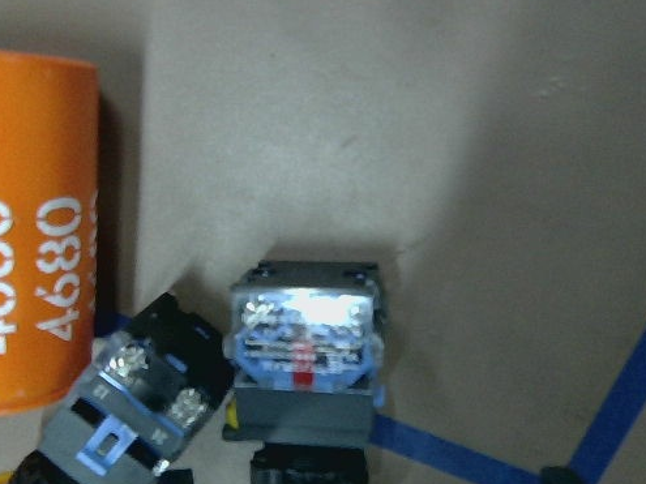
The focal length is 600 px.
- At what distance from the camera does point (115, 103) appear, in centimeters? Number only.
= 15.9
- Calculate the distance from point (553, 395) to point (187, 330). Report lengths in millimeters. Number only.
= 99
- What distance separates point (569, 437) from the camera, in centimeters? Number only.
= 16.4
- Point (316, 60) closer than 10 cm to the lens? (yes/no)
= no
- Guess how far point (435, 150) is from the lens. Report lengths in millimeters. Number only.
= 151
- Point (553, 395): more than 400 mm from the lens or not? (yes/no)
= no
